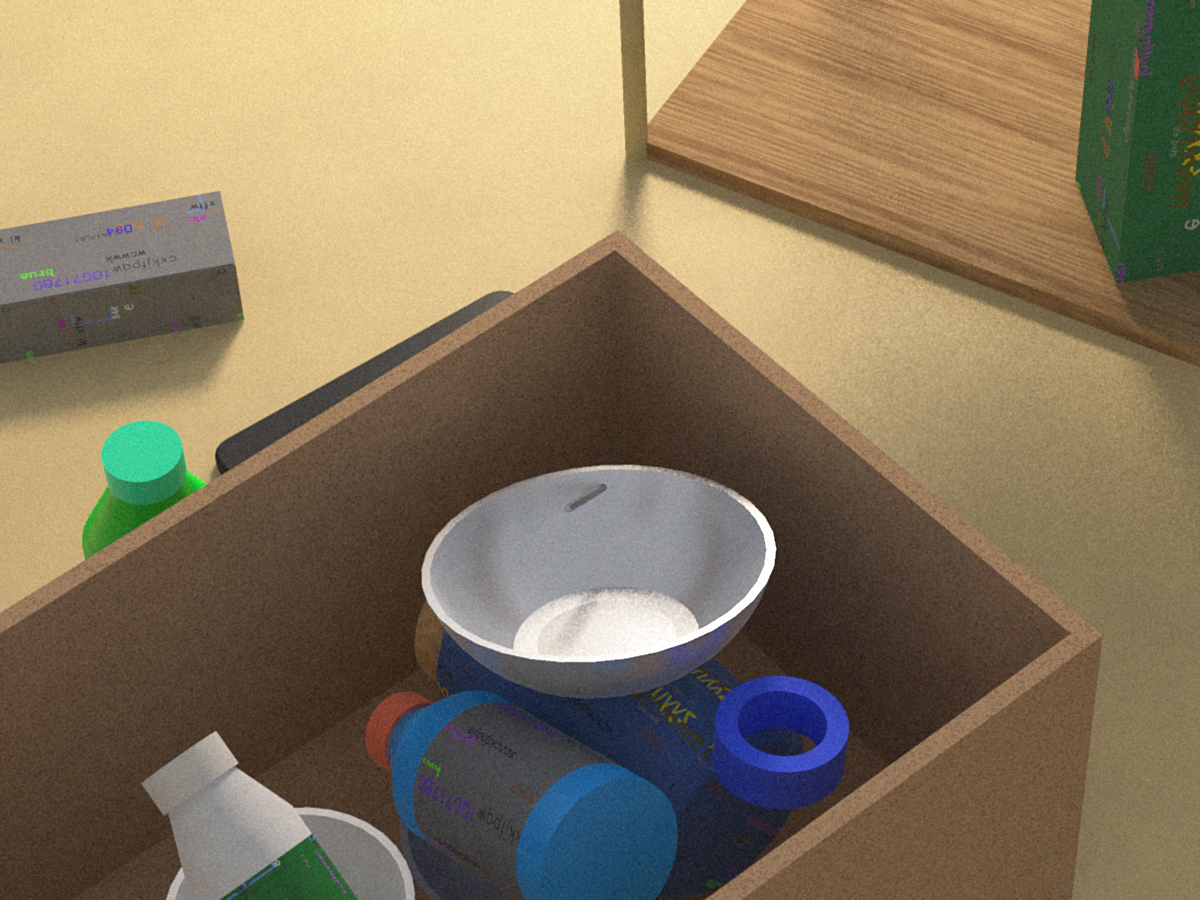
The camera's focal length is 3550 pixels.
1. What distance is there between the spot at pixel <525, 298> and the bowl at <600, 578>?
It comes to 0.4 ft.
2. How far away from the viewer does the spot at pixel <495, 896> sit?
Around 4.4 ft.
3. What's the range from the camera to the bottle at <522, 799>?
The depth is 4.0 ft.
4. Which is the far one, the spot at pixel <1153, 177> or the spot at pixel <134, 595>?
I think the spot at pixel <1153, 177>.
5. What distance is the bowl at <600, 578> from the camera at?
4.3 ft, roughly.
